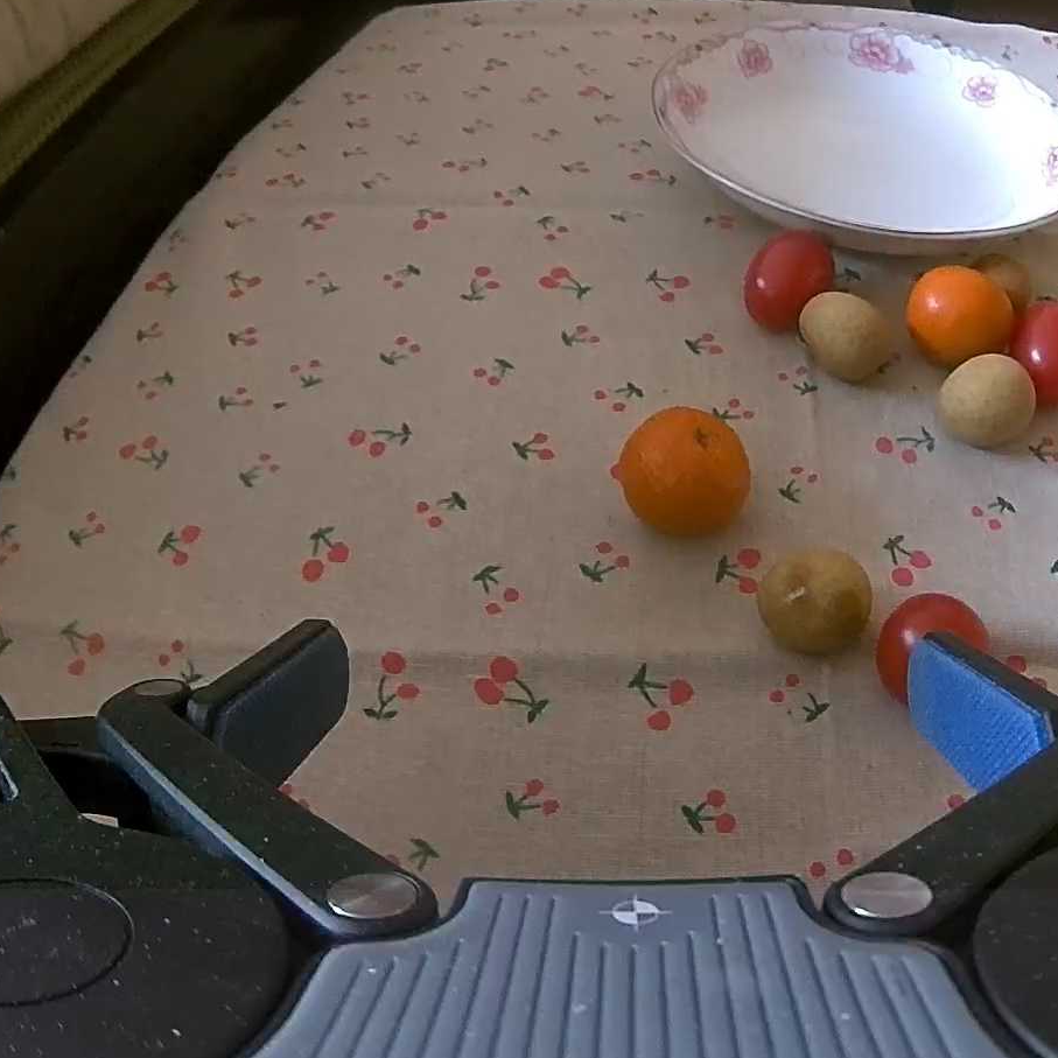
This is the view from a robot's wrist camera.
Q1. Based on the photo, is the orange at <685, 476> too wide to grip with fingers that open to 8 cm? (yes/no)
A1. No

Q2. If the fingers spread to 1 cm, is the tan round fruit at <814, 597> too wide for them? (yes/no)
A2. Yes

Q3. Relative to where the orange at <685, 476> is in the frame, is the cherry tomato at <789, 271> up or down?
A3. Up

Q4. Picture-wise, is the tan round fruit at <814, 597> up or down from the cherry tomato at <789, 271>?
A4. Down

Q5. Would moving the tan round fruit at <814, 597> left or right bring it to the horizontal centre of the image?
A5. Left

